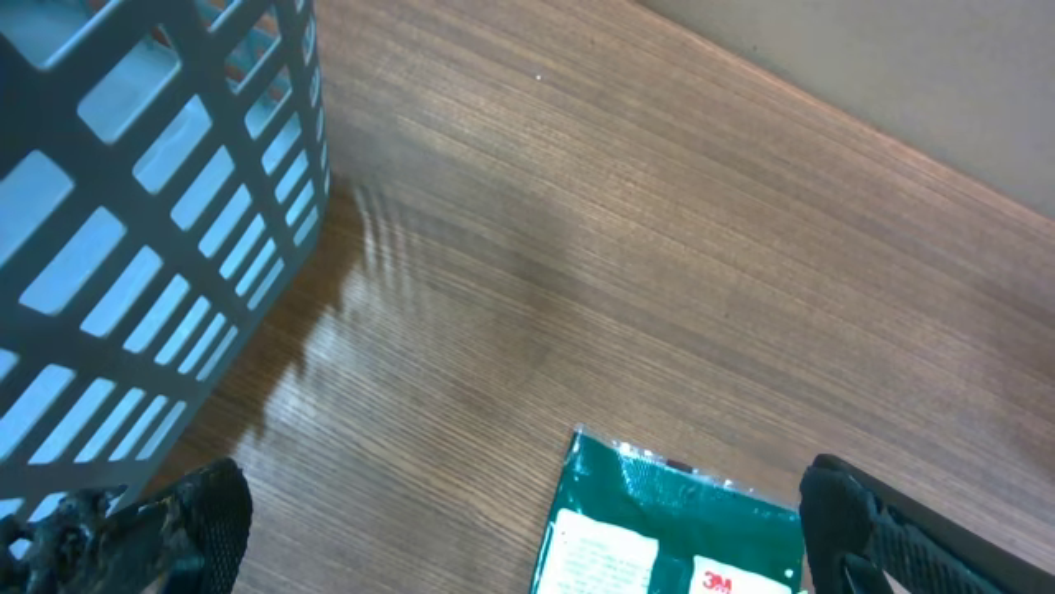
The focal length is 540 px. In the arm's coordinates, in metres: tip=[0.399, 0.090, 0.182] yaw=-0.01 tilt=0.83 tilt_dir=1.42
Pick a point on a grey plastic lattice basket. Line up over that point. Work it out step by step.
Grey plastic lattice basket: pixel (167, 174)
Spot straight below the gripper: (469, 498)
Gap right in the image ≈ -0.094 m
Gap up in the image ≈ 0.080 m
Image right, in the arm's axes = (cos(yaw), sin(yaw)) = (cos(-0.01), sin(-0.01)) = (1.000, -0.010)
Image up, in the arm's axes = (-sin(yaw), cos(yaw)) = (0.010, 1.000)
Move = gap right * image right + gap up * image up = -0.094 * (1.000, -0.010) + 0.080 * (0.010, 1.000) = (-0.093, 0.081) m
Target = tip + move = (0.399, 0.090) + (-0.093, 0.081) = (0.306, 0.171) m
Distance to move = sqrt((-0.093)^2 + 0.081^2) = 0.123 m
Already lined up (within 0.02 m)? 0.123 >= 0.02, so no
